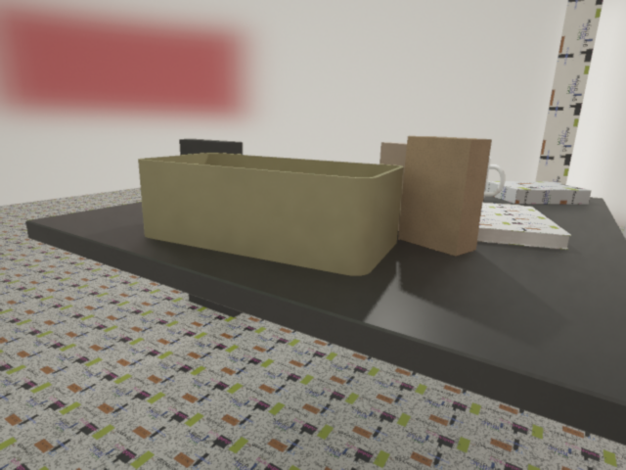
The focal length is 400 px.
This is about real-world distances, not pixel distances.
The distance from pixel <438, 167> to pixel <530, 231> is 6.8 inches.
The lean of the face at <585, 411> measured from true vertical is 0 degrees.
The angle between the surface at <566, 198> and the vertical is 1 degree.
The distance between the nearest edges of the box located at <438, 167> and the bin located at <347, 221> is 0.3 inches.
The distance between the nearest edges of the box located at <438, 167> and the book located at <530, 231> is 1.2 inches.
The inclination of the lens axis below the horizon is 16 degrees.
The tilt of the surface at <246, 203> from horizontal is 90 degrees.
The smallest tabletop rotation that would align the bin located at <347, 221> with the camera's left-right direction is 24 degrees.
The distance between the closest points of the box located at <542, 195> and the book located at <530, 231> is 5.7 inches.
